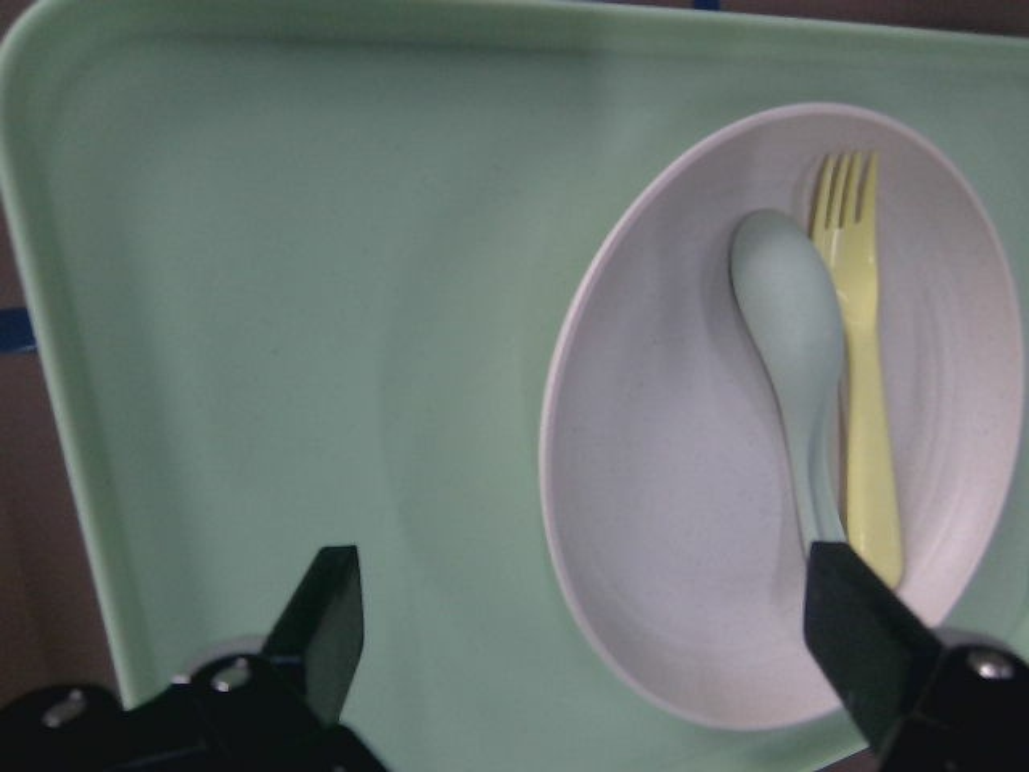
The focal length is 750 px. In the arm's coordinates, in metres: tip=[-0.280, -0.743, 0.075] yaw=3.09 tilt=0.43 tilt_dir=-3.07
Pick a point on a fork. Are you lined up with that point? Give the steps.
Fork: pixel (844, 200)
Where the gripper would land: (472, 482)
Error right in the picture ≈ 0.133 m
Error up in the picture ≈ 0.084 m
Picture right, in the arm's axes = (cos(yaw), sin(yaw)) = (cos(3.09), sin(3.09)) = (-0.999, 0.052)
Picture up, in the arm's axes = (-sin(yaw), cos(yaw)) = (-0.052, -0.999)
Move = error right · picture right + error up · picture up = 0.133 · (-0.999, 0.052) + 0.084 · (-0.052, -0.999) = (-0.137, -0.077) m
Goal = tip + move = (-0.280, -0.743) + (-0.137, -0.077) = (-0.417, -0.820) m
Length of the move = √((-0.137)² + (-0.077)²) = 0.157 m
Lined up (within 0.02 m)? 0.157 ≥ 0.02, so no
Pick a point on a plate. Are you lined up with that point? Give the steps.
Plate: pixel (669, 515)
Where the gripper would land: (472, 482)
Error right in the picture ≈ 0.068 m
Error up in the picture ≈ -0.020 m
Picture right, in the arm's axes = (cos(yaw), sin(yaw)) = (cos(3.09), sin(3.09)) = (-0.999, 0.052)
Picture up, in the arm's axes = (-sin(yaw), cos(yaw)) = (-0.052, -0.999)
Move = error right · picture right + error up · picture up = 0.068 · (-0.999, 0.052) + (-0.020) · (-0.052, -0.999) = (-0.067, 0.024) m
Goal = tip + move = (-0.280, -0.743) + (-0.067, 0.024) = (-0.347, -0.719) m
Length of the move = √((-0.067)² + 0.024²) = 0.071 m
Lined up (within 0.02 m)? 0.071 ≥ 0.02, so no
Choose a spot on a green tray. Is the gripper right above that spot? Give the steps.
Green tray: pixel (309, 224)
Where the gripper would land: (472, 482)
Error right in the picture ≈ -0.043 m
Error up in the picture ≈ 0.075 m
Picture right, in the arm's axes = (cos(yaw), sin(yaw)) = (cos(3.09), sin(3.09)) = (-0.999, 0.052)
Picture up, in the arm's axes = (-sin(yaw), cos(yaw)) = (-0.052, -0.999)
Move = error right · picture right + error up · picture up = -0.043 · (-0.999, 0.052) + 0.075 · (-0.052, -0.999) = (0.039, -0.077) m
Goal = tip + move = (-0.280, -0.743) + (0.039, -0.077) = (-0.241, -0.820) m
Length of the move = √(0.039² + (-0.077)²) = 0.086 m
Lined up (within 0.02 m)? 0.086 ≥ 0.02, so no
